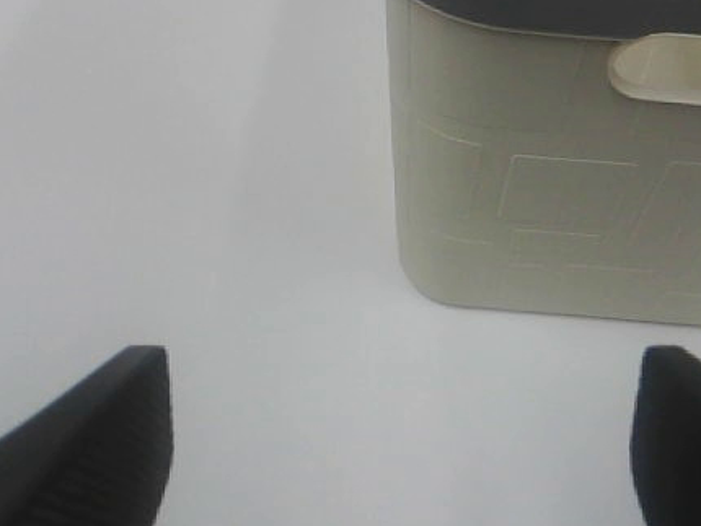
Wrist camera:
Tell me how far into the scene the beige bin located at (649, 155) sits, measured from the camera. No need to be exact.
29 centimeters.
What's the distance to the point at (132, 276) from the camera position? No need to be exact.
42 centimeters.
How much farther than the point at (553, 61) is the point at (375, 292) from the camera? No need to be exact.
16 centimeters.
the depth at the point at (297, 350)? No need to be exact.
40 centimeters.
